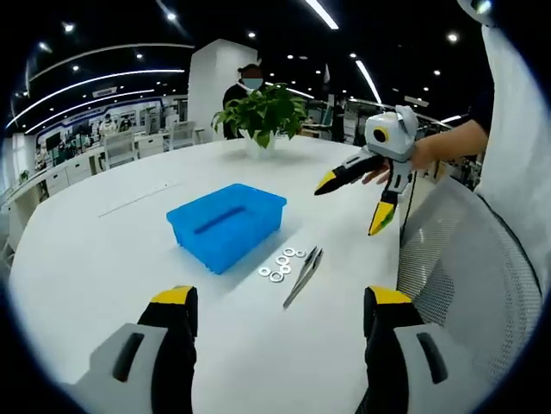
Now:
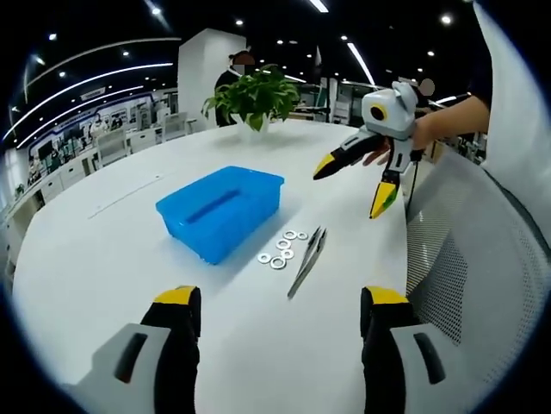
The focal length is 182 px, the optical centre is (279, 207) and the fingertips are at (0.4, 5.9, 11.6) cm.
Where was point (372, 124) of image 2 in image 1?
[374, 145]
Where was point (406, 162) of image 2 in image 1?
[404, 183]
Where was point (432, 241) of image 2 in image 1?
[423, 265]
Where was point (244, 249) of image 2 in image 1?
[247, 262]
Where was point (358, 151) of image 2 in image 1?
[359, 170]
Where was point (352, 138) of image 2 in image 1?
[354, 157]
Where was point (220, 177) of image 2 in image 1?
[227, 193]
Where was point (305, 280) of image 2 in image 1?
[300, 293]
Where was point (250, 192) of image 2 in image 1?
[254, 210]
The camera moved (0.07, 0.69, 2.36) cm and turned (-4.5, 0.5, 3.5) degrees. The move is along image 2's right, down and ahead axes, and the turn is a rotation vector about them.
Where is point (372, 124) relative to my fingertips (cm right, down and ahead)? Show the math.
In image 1: (374, 145)
Lens distortion: too large to triangulate
Depth by eye ~ 22.6 cm
Right of the camera ~ 13.9 cm
Down from the camera ~ -12.4 cm
Offset = (right, down, depth) - fingertips = (13.9, -12.4, 22.6) - (0.4, 5.9, 11.6) = (13.5, -18.3, 11.0) cm
Would closing now pinch that exact spot? no
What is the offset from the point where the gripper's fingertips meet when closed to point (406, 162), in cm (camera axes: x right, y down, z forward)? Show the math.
In image 1: (404, 183)
Lens distortion: too large to triangulate
Depth by eye ~ 19.1 cm
Right of the camera ~ 16.7 cm
Down from the camera ~ -5.9 cm
Offset = (right, down, depth) - fingertips = (16.7, -5.9, 19.1) - (0.4, 5.9, 11.6) = (16.3, -11.8, 7.5) cm
Would closing now pinch that exact spot? no
